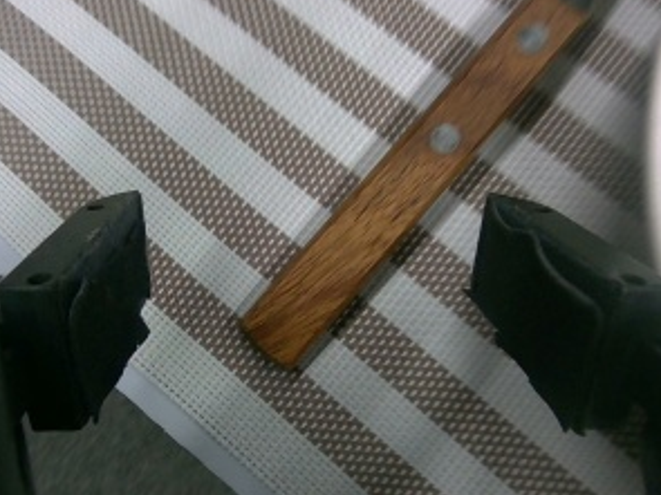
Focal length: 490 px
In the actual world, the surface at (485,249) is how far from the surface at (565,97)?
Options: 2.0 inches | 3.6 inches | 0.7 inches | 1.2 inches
2.0 inches
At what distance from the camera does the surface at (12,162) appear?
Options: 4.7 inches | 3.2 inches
4.7 inches
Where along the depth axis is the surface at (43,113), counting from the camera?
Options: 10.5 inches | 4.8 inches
4.8 inches
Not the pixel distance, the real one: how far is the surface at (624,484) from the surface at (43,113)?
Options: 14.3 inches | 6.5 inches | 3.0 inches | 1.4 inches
6.5 inches
